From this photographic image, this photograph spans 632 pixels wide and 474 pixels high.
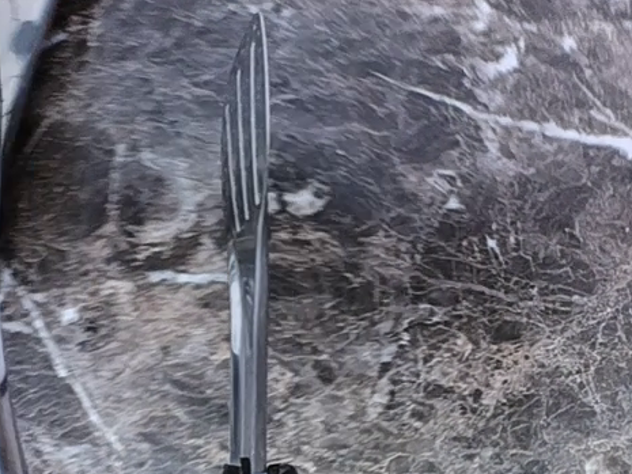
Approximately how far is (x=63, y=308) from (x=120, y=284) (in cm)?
3.0

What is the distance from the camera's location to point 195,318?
0.17 metres

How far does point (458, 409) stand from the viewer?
16.1 cm

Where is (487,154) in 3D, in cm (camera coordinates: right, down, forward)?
(6.9, -3.3, 17.7)

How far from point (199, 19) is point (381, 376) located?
0.17 metres

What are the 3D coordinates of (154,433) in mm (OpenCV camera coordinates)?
(-62, 78, 164)

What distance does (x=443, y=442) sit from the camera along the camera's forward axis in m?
0.16

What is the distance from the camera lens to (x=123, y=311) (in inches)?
6.80

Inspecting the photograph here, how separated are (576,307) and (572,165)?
0.06m

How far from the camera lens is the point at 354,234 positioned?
174 millimetres

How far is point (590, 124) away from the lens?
17.7 centimetres

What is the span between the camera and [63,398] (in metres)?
0.17

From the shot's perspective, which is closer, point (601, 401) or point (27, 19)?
point (601, 401)

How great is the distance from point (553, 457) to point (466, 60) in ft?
0.54

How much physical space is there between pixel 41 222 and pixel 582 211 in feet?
0.76

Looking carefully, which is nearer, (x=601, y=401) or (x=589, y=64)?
(x=601, y=401)

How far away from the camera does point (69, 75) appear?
193 millimetres

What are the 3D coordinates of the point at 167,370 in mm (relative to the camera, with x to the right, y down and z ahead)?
(-57, 52, 168)

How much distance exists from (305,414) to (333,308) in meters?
0.04

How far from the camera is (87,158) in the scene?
18.5 cm
